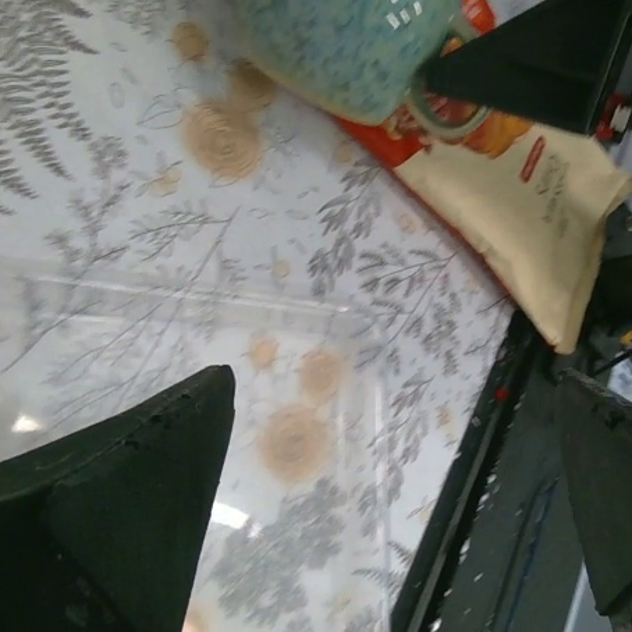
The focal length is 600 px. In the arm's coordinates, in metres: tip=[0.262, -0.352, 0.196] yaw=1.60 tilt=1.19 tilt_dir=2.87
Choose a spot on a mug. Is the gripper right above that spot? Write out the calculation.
Mug: at (348, 27)
Where the gripper would land: (171, 406)
Gap right in the image ≈ 0.038 m
Gap up in the image ≈ 0.171 m
Image right, in the arm's axes = (cos(yaw), sin(yaw)) = (cos(1.60), sin(1.60)) = (-0.029, 1.000)
Image up, in the arm's axes = (-sin(yaw), cos(yaw)) = (-1.000, -0.029)
Move = gap right × image right + gap up × image up = 0.038 × (-0.029, 1.000) + 0.171 × (-1.000, -0.029) = (-0.172, 0.033) m
Goal = tip + move = (0.262, -0.352) + (-0.172, 0.033) = (0.090, -0.319) m
Length of the move = √((-0.172)² + 0.033²) = 0.175 m
Lined up (within 0.02 m)? 0.175 ≥ 0.02, so no
